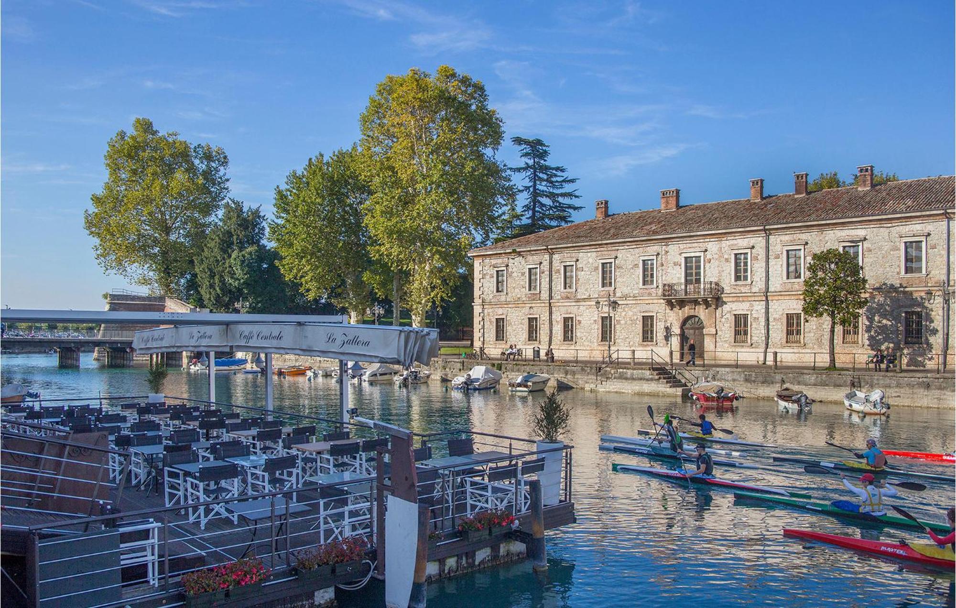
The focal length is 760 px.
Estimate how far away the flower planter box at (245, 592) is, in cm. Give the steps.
Endpoints: (229, 595), (261, 588)
True size ≈ 37.3 cm
Size in the image = √((261 - 229)² + (595 - 588)²) = 33 px
Depth = focal length · true size / size in the image = 760 · 37.3 / 33 = 859.0 cm
